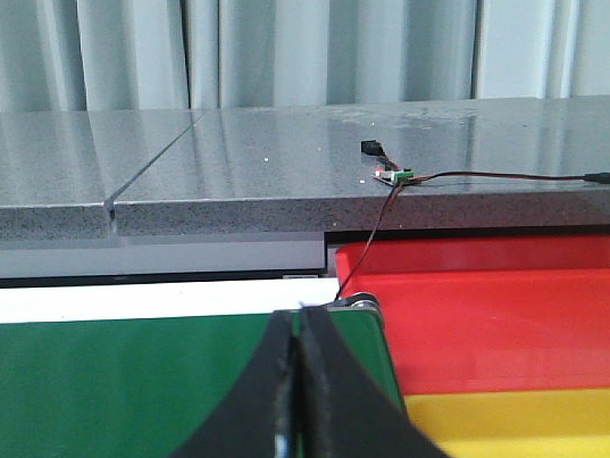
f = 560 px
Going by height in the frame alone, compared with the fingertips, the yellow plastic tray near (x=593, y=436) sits lower.
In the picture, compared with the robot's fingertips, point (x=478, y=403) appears lower.
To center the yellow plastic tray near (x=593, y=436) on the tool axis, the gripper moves 8 inches to the right and 8 inches down.
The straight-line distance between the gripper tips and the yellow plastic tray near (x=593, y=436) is 13 inches.
